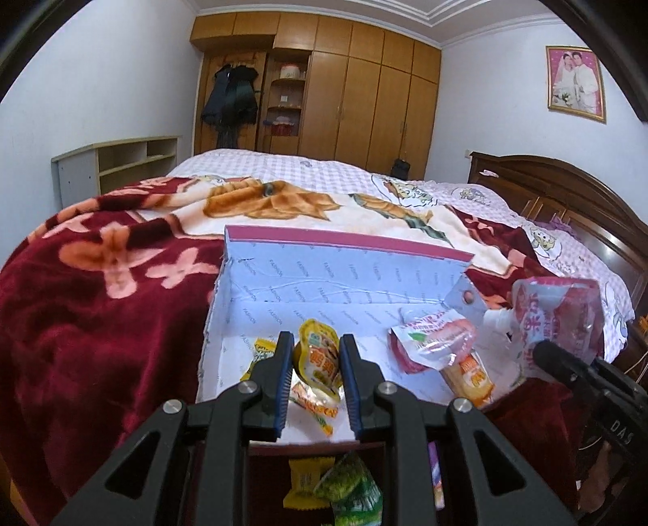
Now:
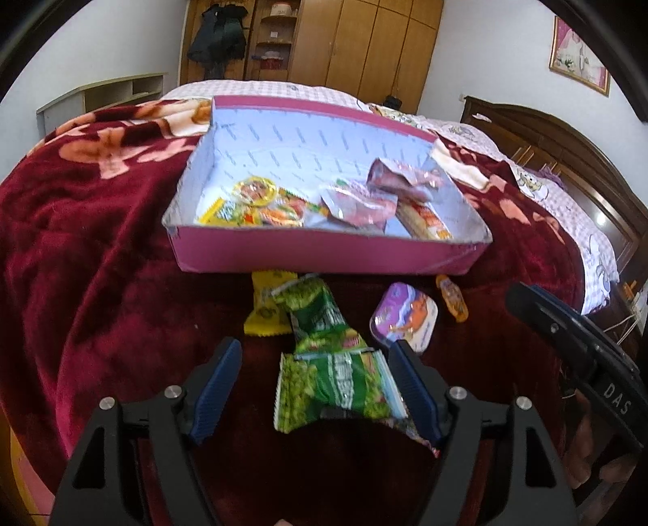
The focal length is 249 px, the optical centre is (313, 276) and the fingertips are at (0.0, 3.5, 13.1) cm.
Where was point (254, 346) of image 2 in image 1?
[293, 519]
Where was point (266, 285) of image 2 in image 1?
[304, 472]
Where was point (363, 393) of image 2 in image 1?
out of view
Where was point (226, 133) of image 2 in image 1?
[244, 267]
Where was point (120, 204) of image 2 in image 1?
[133, 353]
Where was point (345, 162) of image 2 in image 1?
[376, 293]
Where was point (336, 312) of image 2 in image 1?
[373, 493]
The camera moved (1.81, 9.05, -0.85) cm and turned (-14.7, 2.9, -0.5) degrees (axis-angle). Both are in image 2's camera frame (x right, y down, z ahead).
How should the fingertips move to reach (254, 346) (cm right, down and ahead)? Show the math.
In image 1: (293, 519)
Lens distortion: too large to triangulate
Depth ≈ 15.8 cm
Right of the camera ≈ -3.9 cm
Down from the camera ≈ 4.7 cm
Offset = (right, down, depth) − fingertips = (-3.9, 4.7, 15.8) − (0.0, 3.5, 13.1) = (-3.9, 1.2, 2.7) cm
Between the fingers? no
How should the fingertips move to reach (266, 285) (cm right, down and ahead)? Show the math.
In image 1: (304, 472)
Lens distortion: too large to triangulate
Depth ≈ 17.0 cm
Right of the camera = (x − centre x) × depth ÷ focal length = (266 − 313) × 17.0 ÷ 249 = -3.2 cm
Down from the camera = (y − centre y) × depth ÷ focal length = (285 − 276) × 17.0 ÷ 249 = 0.6 cm
Offset = (right, down, depth) − fingertips = (-3.2, 0.6, 17.0) − (0.0, 3.5, 13.1) = (-3.2, -2.9, 3.9) cm
Between the fingers? no
